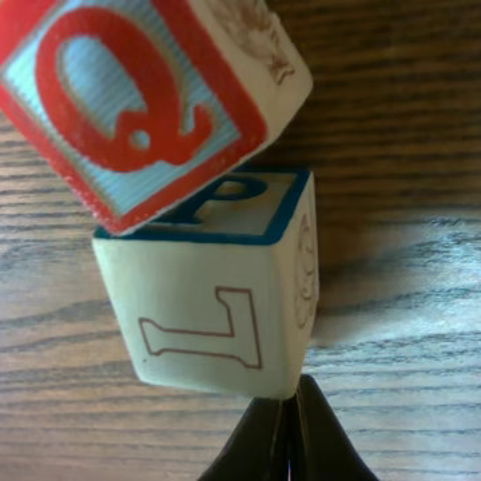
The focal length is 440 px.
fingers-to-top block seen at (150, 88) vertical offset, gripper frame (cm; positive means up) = 6.6
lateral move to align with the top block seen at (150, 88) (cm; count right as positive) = -1.6
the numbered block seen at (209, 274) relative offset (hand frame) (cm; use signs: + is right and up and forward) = (-1.1, 3.9, -1.5)
